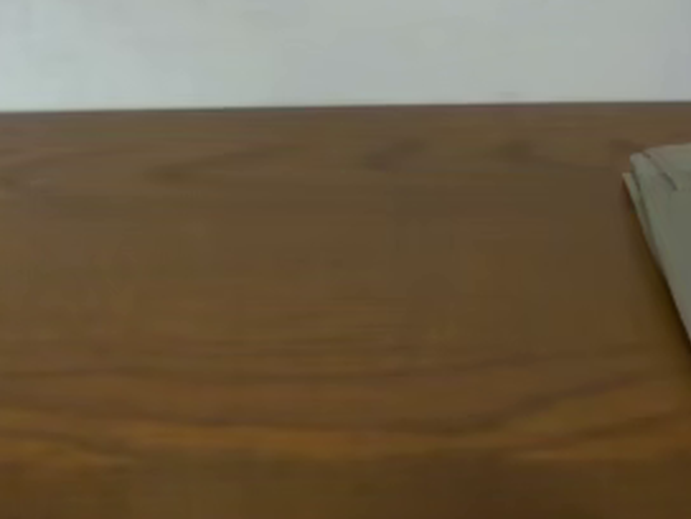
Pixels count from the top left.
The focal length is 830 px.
Is point (349, 466) more than 70cm from where the picture was taken?
Answer: No.
Given point (36, 270) and point (557, 436), return the one farther from the camera.
Answer: Point (36, 270).
Which is the more distant of point (595, 204) and point (293, 395)?
Answer: Point (595, 204).
Please identify which of point (74, 344) and point (8, 451) is nearest the camera.
Answer: Point (8, 451).
distance point (349, 466) and point (557, 436)
Answer: 8.3cm.
